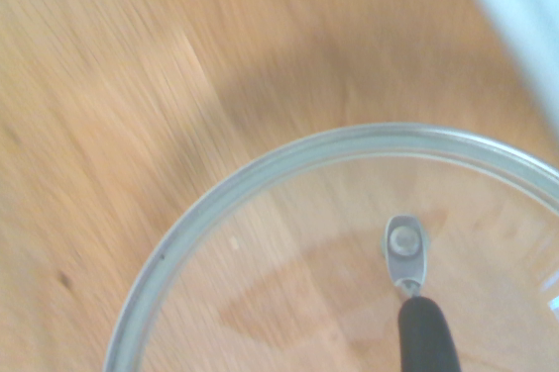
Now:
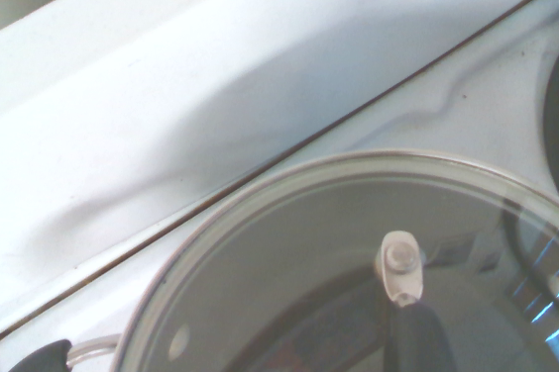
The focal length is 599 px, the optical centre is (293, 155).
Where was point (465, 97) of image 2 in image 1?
out of view
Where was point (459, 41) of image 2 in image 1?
out of view
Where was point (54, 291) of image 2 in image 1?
out of view
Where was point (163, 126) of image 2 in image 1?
out of view
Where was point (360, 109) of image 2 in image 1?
out of view
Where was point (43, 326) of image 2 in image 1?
out of view
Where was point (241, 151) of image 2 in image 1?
out of view
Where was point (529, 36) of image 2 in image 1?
out of view
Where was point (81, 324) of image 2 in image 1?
out of view
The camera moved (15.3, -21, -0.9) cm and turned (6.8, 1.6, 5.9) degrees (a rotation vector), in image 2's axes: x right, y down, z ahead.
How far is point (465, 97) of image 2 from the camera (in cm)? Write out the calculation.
Same point in image 1: out of view, so can't triangulate
Depth by eye: about 33.8 cm
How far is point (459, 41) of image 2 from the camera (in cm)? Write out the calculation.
Same point in image 1: out of view, so can't triangulate
Depth by eye: about 34.3 cm
